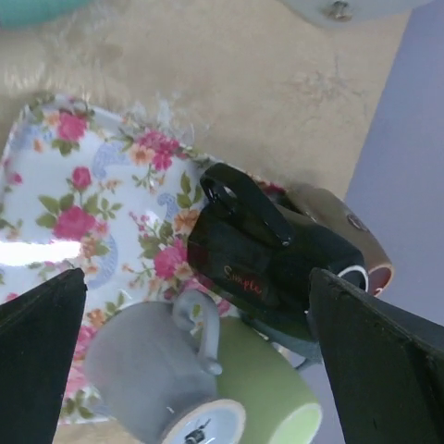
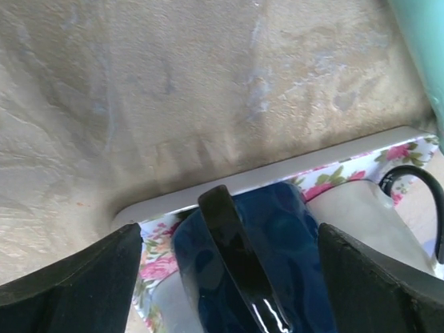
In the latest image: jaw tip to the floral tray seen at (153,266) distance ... 0.10 m
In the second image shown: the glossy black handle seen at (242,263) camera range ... 0.14 m
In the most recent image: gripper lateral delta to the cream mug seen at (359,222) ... right: 0.09 m
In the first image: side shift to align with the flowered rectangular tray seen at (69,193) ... left: 0.08 m
